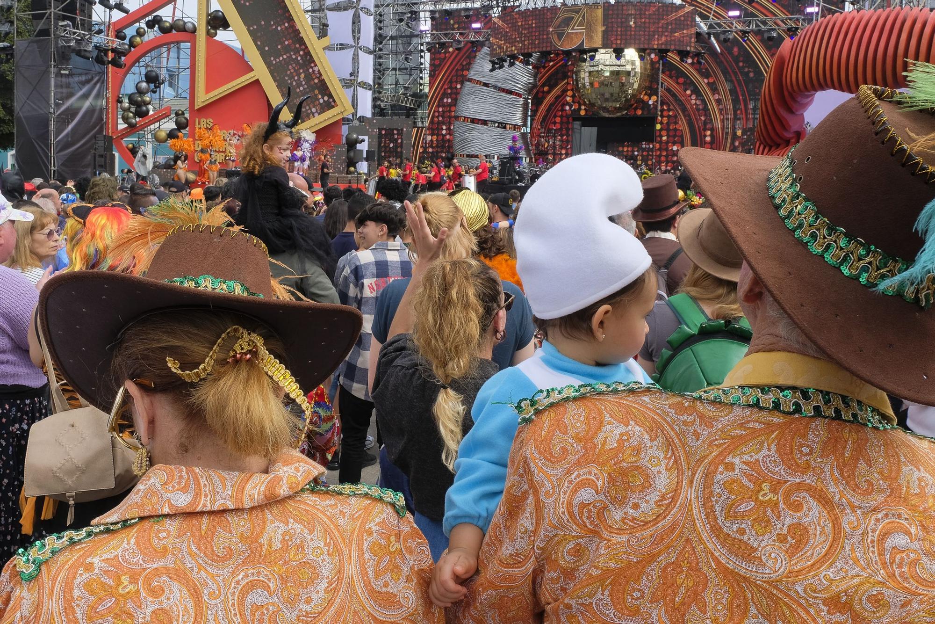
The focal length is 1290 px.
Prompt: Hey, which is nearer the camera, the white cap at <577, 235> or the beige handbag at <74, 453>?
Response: The white cap

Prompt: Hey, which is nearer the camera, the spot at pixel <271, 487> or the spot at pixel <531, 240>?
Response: The spot at pixel <271, 487>

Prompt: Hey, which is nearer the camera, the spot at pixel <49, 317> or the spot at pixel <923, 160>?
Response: The spot at pixel <923, 160>

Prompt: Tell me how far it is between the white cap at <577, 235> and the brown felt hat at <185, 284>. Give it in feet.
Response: 1.7 ft

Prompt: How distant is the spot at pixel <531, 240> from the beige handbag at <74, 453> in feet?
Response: 3.0 ft

